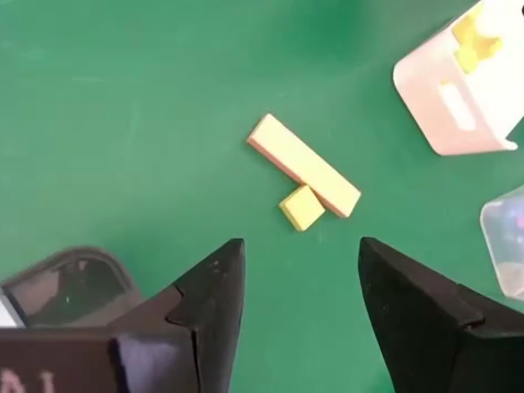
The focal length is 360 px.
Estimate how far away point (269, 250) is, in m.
0.322
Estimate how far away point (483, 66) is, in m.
0.434
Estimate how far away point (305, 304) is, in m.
0.333
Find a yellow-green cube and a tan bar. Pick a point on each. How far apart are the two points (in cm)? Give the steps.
Yellow-green cube: at (301, 206), depth ≈ 32.3 cm
Tan bar: at (304, 164), depth ≈ 32.6 cm
Difference across the image ≈ 3.8 cm
Depth difference = 32.6 − 32.3 = 0.3 cm
Total distance = √(difference across the image² + depth difference²) = √(3.8² + 0.3²) = 3.8 cm
